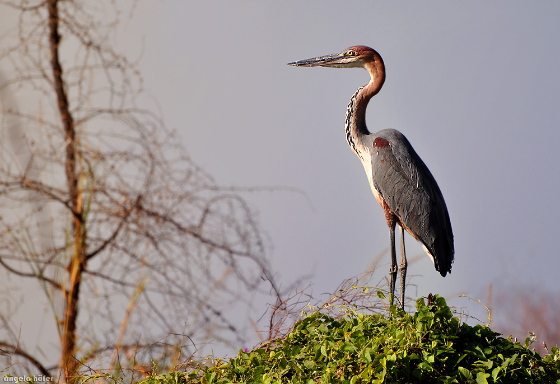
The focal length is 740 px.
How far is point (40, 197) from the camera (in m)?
4.07
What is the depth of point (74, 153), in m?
4.15
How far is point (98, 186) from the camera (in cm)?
410.1
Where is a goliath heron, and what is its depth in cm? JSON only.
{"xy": [393, 171], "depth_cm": 306.3}
